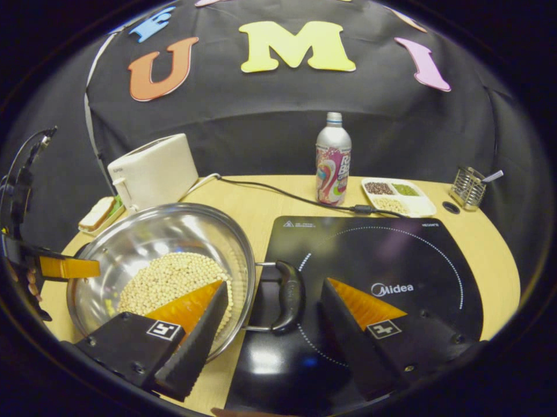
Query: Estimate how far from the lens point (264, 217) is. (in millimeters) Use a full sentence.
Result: The depth of point (264, 217) is 347 millimeters.
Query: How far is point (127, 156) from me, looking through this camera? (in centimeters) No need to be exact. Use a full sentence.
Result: Along the camera's viewing axis, point (127, 156) is 31 centimeters out.
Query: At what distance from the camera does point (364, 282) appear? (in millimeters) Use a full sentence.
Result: In camera coordinates, point (364, 282) has a depth of 165 millimeters.
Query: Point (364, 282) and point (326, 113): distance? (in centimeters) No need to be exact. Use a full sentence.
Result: Point (364, 282) and point (326, 113) sit about 54 centimeters from each other.
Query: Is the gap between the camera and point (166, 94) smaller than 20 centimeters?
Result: no
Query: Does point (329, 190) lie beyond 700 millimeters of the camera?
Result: no
